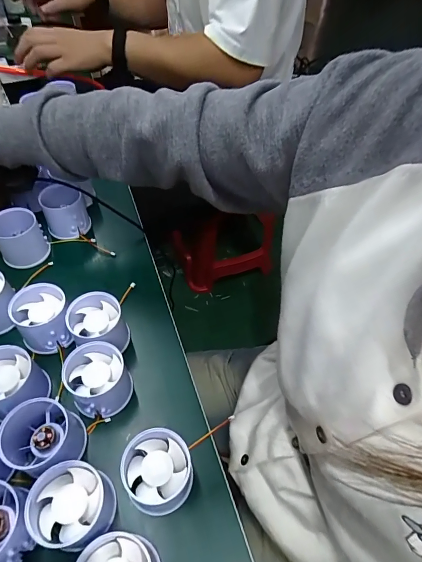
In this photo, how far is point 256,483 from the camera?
0.403 metres

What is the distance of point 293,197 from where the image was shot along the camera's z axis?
275 mm

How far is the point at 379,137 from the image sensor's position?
0.719ft

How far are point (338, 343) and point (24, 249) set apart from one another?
1.254 feet

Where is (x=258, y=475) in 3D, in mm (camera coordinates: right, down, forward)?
(55, 225, 404)

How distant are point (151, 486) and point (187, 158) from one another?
0.259m

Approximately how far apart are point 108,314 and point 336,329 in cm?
21.8

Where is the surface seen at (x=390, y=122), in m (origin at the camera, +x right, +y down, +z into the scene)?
(0.109, -0.097, 0.214)

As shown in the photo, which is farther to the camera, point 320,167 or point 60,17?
point 60,17

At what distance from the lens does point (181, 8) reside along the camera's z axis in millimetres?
690

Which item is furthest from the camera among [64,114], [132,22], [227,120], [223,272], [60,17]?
[223,272]

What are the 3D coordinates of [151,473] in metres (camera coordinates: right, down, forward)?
(-0.045, 0.146, 0.266)

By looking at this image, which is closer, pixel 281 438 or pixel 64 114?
pixel 64 114

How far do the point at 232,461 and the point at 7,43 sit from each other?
2.751 ft

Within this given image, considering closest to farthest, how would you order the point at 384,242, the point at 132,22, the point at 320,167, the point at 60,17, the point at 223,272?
the point at 384,242, the point at 320,167, the point at 60,17, the point at 132,22, the point at 223,272

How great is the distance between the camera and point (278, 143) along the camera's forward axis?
0.259 metres

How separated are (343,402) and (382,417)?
2.7cm

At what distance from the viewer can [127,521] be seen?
289 mm

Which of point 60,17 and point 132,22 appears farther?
point 132,22

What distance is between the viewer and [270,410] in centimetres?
43.4

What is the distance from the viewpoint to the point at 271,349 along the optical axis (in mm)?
511

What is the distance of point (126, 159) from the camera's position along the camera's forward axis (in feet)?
1.049

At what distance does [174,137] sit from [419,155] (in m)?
0.181
